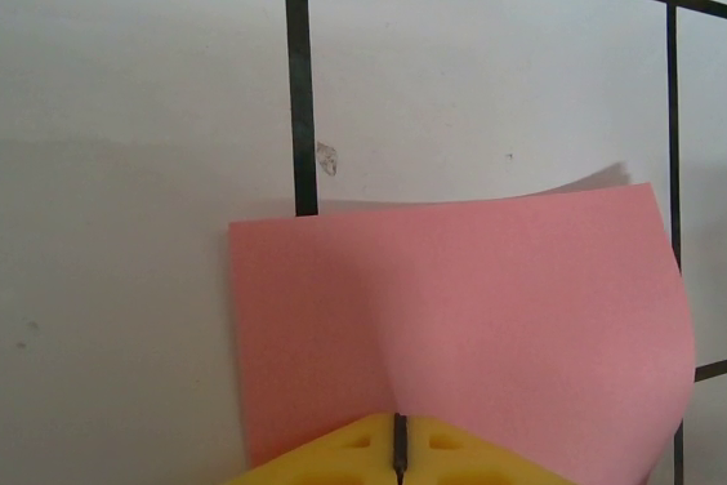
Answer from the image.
The three-part move needed to put the fingertips on the paper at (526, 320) is 3 cm to the right, 1 cm up and 2 cm forward.
